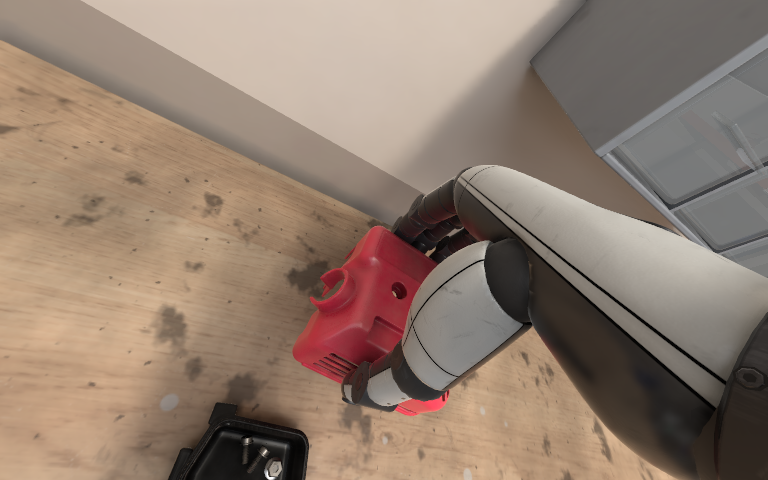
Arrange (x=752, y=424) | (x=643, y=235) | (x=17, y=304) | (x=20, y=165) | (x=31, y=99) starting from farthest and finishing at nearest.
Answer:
(x=31, y=99), (x=20, y=165), (x=17, y=304), (x=643, y=235), (x=752, y=424)

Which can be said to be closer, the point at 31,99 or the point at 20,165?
the point at 20,165

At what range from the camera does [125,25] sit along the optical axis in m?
0.276

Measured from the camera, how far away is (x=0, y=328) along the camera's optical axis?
181mm

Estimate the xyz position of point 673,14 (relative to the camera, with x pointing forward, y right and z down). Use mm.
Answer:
(167, 178, -139)

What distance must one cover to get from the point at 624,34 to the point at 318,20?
0.827ft

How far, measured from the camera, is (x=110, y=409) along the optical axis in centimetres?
18.9

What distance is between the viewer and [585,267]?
0.244 ft

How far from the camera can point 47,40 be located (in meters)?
0.291

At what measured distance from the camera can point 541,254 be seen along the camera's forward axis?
0.285ft

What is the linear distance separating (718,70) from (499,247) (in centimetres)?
15.9

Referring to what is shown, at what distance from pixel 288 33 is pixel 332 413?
1.237 ft

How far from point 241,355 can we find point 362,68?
31.1 centimetres

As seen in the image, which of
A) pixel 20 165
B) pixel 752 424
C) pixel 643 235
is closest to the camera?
pixel 752 424

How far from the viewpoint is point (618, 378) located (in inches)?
2.51

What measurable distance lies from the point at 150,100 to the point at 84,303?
0.261 meters

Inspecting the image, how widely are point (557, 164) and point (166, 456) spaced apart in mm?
497

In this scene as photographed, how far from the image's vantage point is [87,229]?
233 mm

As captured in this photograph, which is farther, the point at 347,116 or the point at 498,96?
the point at 347,116

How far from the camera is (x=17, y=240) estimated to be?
0.207 m

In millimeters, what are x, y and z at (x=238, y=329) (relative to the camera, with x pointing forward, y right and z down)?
(256, -137, 84)

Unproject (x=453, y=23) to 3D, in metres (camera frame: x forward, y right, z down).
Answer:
(0.257, 0.066, -0.205)

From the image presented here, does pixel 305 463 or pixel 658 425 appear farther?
pixel 305 463
